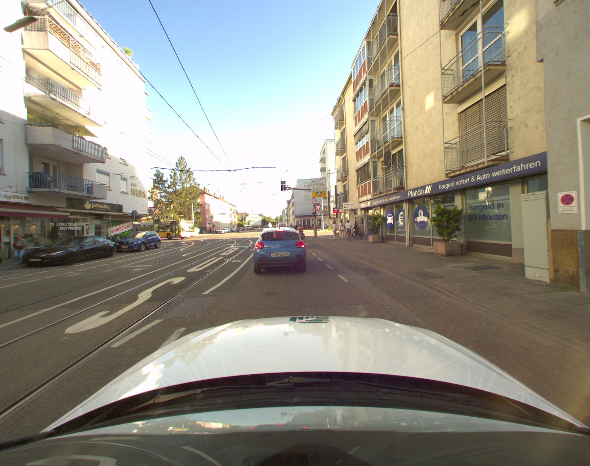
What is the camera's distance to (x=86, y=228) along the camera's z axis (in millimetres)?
20779

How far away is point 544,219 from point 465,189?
14.1 feet

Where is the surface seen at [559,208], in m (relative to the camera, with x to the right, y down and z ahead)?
(5.17, -0.48, 4.47)

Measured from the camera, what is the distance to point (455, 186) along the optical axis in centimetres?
847

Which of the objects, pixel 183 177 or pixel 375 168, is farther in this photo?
pixel 183 177

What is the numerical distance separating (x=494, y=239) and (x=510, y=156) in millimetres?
2586

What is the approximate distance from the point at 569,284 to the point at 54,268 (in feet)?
60.9

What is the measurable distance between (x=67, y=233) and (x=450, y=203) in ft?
94.7

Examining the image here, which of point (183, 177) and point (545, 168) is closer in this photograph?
point (545, 168)

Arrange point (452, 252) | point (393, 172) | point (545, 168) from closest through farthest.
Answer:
point (545, 168)
point (452, 252)
point (393, 172)

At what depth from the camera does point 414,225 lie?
12538 mm

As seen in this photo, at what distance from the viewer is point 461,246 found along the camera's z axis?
8.95 m

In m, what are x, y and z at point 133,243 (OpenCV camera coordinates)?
(-11.94, 0.71, 18.73)

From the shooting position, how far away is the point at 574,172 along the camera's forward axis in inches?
165

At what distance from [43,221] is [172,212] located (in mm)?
47949

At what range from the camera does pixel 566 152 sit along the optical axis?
427 centimetres

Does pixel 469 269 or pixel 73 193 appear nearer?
pixel 469 269

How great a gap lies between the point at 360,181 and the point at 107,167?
21.6 metres

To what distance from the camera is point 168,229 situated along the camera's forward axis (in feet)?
123

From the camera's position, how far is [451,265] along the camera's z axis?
23.5 feet

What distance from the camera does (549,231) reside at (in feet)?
15.3

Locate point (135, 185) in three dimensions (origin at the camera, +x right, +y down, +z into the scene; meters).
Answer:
(-16.39, -4.86, 25.72)

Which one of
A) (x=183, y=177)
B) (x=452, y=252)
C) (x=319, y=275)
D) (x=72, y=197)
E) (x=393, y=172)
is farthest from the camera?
(x=183, y=177)
